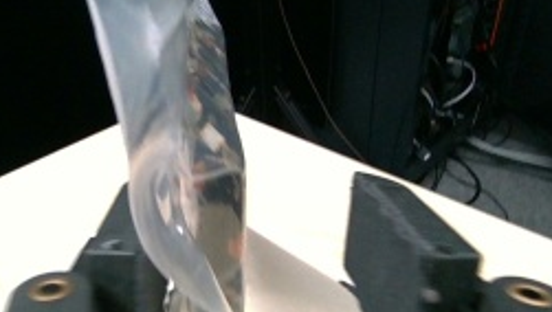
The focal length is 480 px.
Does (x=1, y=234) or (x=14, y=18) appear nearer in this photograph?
(x=1, y=234)

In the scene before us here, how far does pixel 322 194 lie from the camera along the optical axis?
428mm

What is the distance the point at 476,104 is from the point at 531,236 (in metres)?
1.38

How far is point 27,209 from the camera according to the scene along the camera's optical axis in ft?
1.36

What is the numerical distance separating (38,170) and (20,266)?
14.7 cm

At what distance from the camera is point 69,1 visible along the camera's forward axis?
101.9cm

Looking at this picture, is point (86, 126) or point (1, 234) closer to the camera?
point (1, 234)

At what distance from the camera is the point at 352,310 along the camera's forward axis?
216 millimetres

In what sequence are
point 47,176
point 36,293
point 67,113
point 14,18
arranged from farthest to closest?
1. point 67,113
2. point 14,18
3. point 47,176
4. point 36,293

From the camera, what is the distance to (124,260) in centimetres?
7.2

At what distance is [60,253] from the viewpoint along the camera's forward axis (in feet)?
1.20

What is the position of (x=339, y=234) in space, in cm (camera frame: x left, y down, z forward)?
(-4.9, 6.2, 38.4)

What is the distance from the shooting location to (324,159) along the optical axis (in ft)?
1.56

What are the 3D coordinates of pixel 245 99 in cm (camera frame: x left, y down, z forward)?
(9.9, -17.3, 149.0)

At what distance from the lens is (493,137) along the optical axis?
70.22 inches

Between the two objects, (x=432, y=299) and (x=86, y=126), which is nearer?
(x=432, y=299)

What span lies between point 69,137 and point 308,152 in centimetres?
83.2

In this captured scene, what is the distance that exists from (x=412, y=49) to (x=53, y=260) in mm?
1107

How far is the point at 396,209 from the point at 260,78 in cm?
137.8

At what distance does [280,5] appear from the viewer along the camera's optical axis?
1.36 metres

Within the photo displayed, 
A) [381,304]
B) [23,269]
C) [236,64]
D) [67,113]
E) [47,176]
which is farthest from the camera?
[236,64]

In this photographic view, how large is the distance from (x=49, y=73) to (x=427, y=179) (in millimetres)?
1144

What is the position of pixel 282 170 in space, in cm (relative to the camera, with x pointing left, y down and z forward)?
(-0.5, 1.4, 46.1)
